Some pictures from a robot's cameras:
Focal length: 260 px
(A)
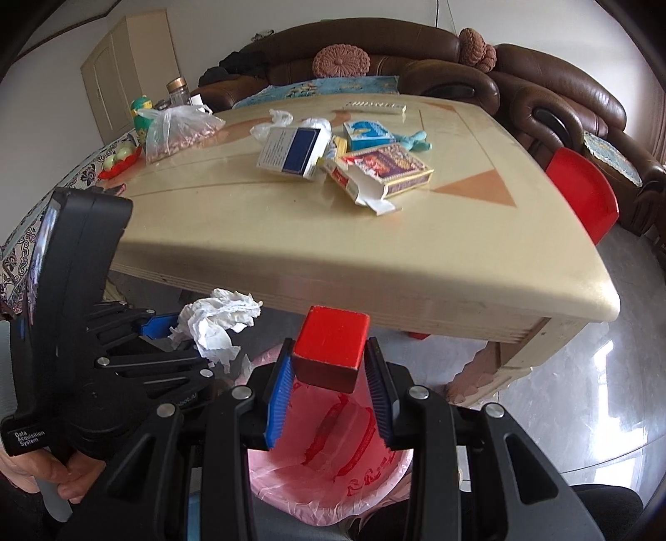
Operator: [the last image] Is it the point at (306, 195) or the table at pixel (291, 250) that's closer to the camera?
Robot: table at pixel (291, 250)
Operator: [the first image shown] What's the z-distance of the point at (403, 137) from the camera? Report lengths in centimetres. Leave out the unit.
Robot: 31.5
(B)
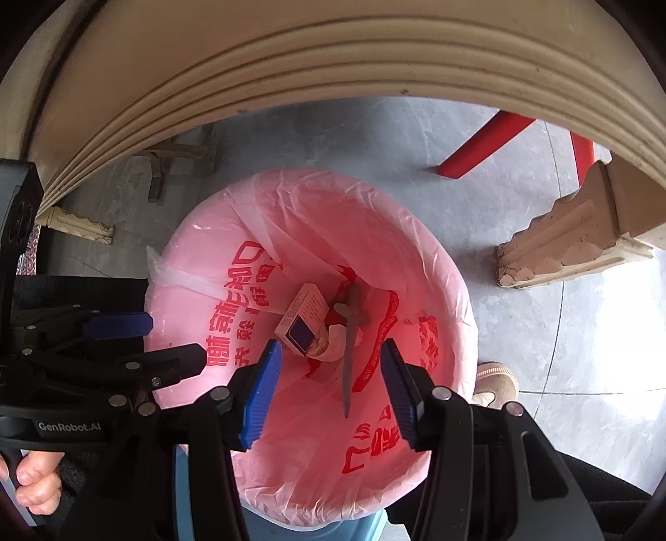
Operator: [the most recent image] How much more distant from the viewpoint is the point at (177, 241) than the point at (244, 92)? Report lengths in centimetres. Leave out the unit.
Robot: 11.3
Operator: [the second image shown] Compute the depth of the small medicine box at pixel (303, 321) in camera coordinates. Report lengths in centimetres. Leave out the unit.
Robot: 33.9
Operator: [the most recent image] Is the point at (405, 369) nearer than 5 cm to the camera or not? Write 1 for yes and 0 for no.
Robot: 0
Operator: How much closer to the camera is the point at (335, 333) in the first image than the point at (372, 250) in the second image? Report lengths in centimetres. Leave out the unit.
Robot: 9.2
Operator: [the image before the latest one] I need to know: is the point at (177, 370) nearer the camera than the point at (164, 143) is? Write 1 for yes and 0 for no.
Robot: 1
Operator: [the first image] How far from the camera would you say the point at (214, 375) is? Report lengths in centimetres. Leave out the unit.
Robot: 11.6
